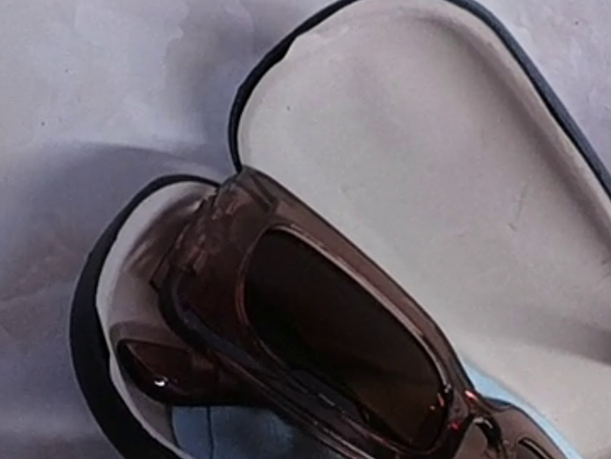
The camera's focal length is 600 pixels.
Which has the larger distance to the camera, the spot at column 253, row 38 or the spot at column 170, row 204?
Answer:
the spot at column 253, row 38
What's the range from the camera to the spot at column 22, row 256? Report lengths in mm.
Answer:
104 mm
please estimate depth for the spot at column 293, row 339
Report lengths in mm.
Answer:
88 mm
What's the range from the camera to the spot at column 329, row 160? Report lengths in mm.
Answer:
109 mm
What's the z-distance of the spot at column 393, row 175 from the camera? Report lengths in mm.
Answer:
109 mm
For this image, determine the depth of the spot at column 495, row 55. Report lengths in mm.
Answer:
93 mm
